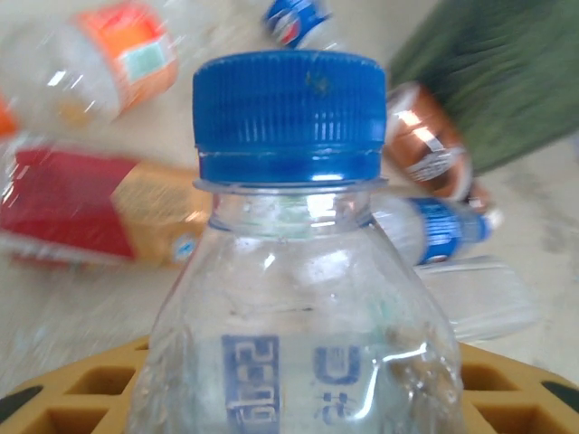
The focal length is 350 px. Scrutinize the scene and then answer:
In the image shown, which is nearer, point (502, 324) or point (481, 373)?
point (481, 373)

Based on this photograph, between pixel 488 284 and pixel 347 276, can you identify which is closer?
pixel 347 276

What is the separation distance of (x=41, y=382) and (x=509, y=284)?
11.26 inches

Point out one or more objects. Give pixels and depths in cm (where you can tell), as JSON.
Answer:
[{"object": "clear plastic bottle", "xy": [298, 298]}, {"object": "blue cap", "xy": [288, 113], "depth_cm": 6.1}]

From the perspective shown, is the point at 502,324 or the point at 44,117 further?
the point at 502,324

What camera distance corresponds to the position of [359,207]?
69mm

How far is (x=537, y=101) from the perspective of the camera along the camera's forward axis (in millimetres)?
299

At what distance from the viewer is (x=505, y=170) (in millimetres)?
451

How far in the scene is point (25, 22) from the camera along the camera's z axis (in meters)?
0.238

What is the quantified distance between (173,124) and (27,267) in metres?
0.131

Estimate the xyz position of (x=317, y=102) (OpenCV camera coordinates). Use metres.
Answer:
(0.005, -0.019, 0.060)

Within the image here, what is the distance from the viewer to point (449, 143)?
311 millimetres

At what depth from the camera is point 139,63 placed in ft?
0.672

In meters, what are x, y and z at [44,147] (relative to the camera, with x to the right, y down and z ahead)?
(-0.108, -0.030, 0.156)

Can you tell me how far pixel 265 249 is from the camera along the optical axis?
71mm

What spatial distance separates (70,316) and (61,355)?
0.020 m

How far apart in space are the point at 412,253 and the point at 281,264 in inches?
7.90

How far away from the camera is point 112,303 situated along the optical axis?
197 mm
